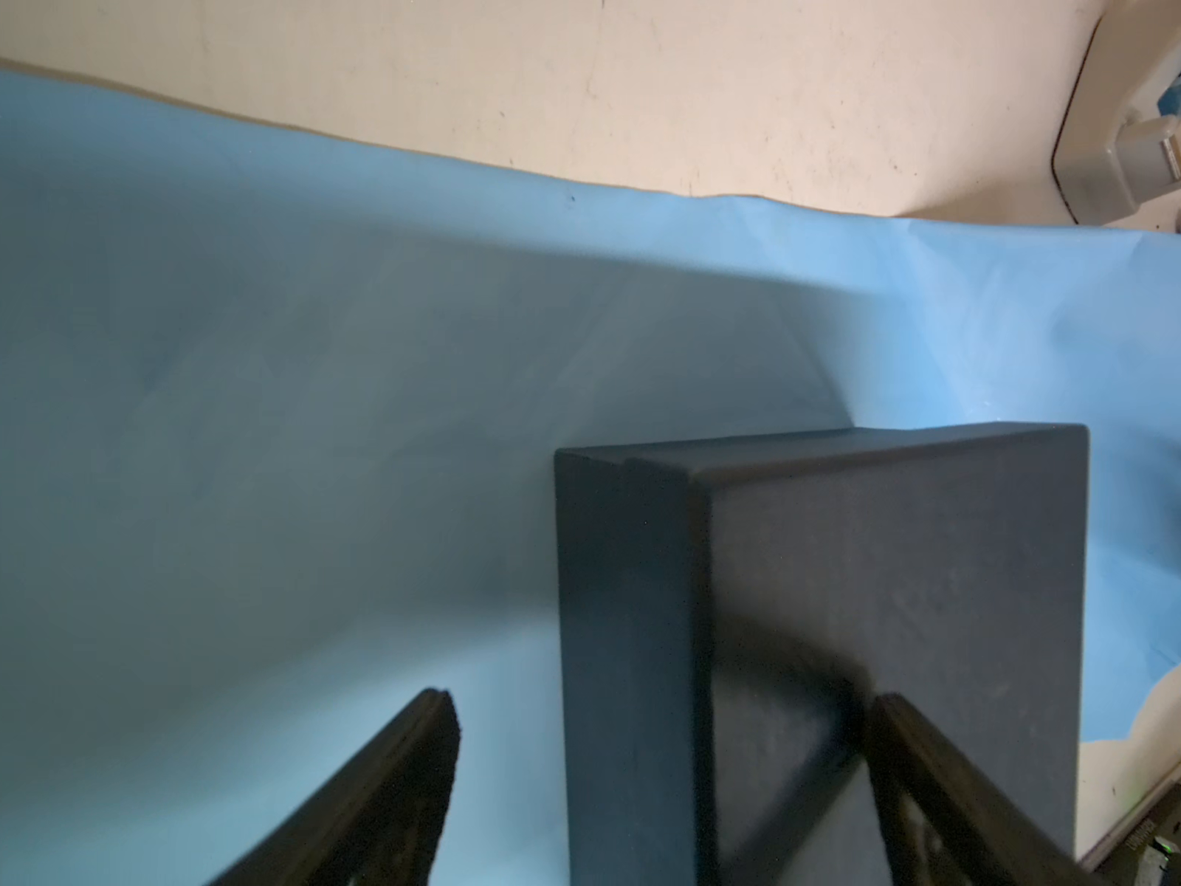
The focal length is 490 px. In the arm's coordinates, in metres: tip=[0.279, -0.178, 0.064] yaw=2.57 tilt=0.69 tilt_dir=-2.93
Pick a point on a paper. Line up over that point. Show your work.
Paper: at (291, 342)
Going straight down, the gripper lands at: (658, 727)
Gap right in the picture ≈ -0.061 m
Gap up in the picture ≈ 0.071 m
Picture right, in the arm's axes = (cos(yaw), sin(yaw)) = (cos(2.57), sin(2.57)) = (-0.841, 0.541)
Picture up, in the arm's axes = (-sin(yaw), cos(yaw)) = (-0.541, -0.841)
Move = gap right × picture right + gap up × picture up = -0.061 × (-0.841, 0.541) + 0.071 × (-0.541, -0.841) = (0.013, -0.093) m
New position = tip + move = (0.279, -0.178) + (0.013, -0.093) = (0.292, -0.271) m
Length of the move = √(0.013² + (-0.093)²) = 0.094 m
Lined up before the move (within 0.02 m)? 0.094 ≥ 0.02, so no
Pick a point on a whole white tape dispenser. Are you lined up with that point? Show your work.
Whole white tape dispenser: at (1177, 53)
Going straight down, the gripper lands at: (658, 727)
Gap right in the picture ≈ 0.297 m
Gap up in the picture ≈ 0.231 m
Picture right, in the arm's axes = (cos(yaw), sin(yaw)) = (cos(2.57), sin(2.57)) = (-0.841, 0.541)
Picture up, in the arm's axes = (-sin(yaw), cos(yaw)) = (-0.541, -0.841)
Move = gap right × picture right + gap up × picture up = 0.297 × (-0.841, 0.541) + 0.231 × (-0.541, -0.841) = (-0.375, -0.034) m
New position = tip + move = (0.279, -0.178) + (-0.375, -0.034) = (-0.096, -0.212) m
Length of the move = √((-0.375)² + (-0.034)²) = 0.377 m
Lined up (within 0.02 m)? 0.377 ≥ 0.02, so no
